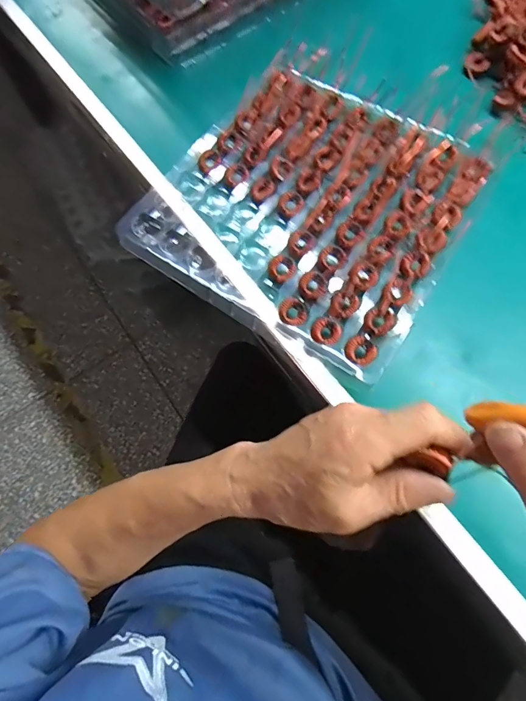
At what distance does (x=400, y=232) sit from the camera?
375 millimetres

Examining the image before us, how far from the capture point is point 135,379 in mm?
1104

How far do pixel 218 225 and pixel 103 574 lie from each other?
32.0cm

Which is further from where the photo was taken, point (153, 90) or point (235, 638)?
point (153, 90)

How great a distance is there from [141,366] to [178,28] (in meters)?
0.807

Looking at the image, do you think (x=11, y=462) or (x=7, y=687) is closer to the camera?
(x=7, y=687)

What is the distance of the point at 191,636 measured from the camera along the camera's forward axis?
328 mm

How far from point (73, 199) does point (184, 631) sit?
0.751 m

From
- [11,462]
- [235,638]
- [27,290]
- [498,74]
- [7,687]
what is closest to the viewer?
[7,687]

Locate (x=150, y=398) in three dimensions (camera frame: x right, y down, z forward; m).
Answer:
(-0.306, 0.130, 1.085)

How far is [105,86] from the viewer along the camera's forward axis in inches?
20.96

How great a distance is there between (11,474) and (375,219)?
1080 millimetres

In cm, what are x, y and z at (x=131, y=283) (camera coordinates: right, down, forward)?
(-33.0, -16.7, 100.0)

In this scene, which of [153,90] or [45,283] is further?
[45,283]

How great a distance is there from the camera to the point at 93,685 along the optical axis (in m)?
0.221

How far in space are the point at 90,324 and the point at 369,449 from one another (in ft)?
3.694

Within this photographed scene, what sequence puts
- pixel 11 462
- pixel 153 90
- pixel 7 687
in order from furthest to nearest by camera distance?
pixel 11 462 > pixel 153 90 > pixel 7 687

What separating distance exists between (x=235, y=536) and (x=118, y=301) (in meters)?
0.932

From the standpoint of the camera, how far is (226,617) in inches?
14.21

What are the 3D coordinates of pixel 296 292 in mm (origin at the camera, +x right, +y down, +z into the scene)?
(31, -53, 366)

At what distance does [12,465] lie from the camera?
102.8 centimetres

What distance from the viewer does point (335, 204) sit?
1.286 ft

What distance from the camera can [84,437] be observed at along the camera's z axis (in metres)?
1.058
